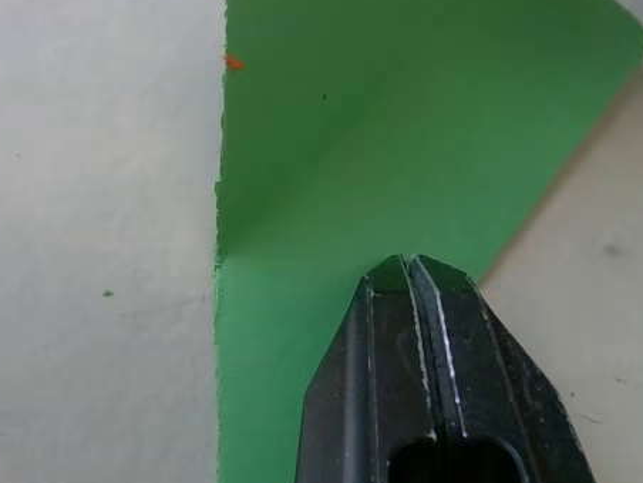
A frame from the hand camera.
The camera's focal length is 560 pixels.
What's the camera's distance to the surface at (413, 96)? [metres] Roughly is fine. About 0.12 metres from the camera.
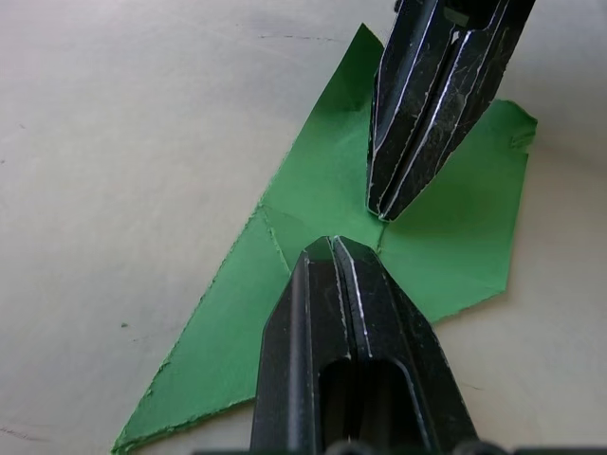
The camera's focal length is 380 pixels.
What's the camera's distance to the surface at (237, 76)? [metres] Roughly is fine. About 0.14 metres from the camera.
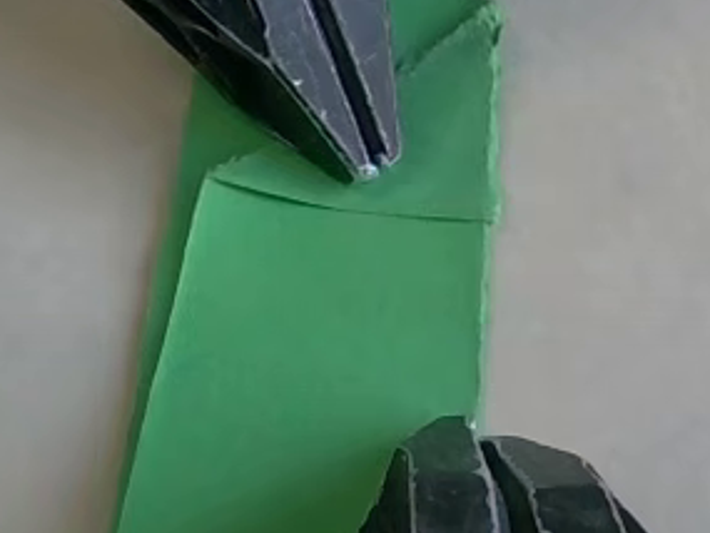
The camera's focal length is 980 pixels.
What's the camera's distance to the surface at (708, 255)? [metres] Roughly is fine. About 0.11 metres from the camera.
